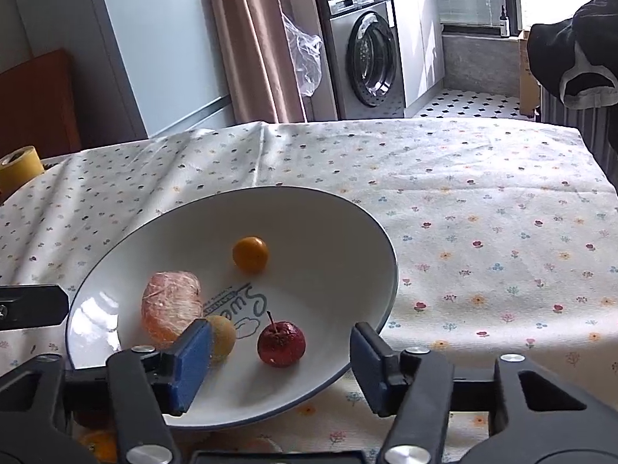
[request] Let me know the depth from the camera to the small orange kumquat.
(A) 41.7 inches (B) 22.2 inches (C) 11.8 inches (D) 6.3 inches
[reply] (C) 11.8 inches
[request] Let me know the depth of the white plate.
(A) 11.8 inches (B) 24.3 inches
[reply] (A) 11.8 inches
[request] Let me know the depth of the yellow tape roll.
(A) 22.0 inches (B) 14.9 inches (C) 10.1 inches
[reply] (A) 22.0 inches
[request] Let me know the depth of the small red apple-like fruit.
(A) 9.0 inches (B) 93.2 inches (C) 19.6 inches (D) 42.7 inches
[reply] (A) 9.0 inches
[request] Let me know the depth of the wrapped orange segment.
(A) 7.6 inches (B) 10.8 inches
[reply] (B) 10.8 inches
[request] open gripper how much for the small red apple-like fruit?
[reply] 1.0 inches
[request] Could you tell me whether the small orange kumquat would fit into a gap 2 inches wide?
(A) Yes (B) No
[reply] (A) Yes
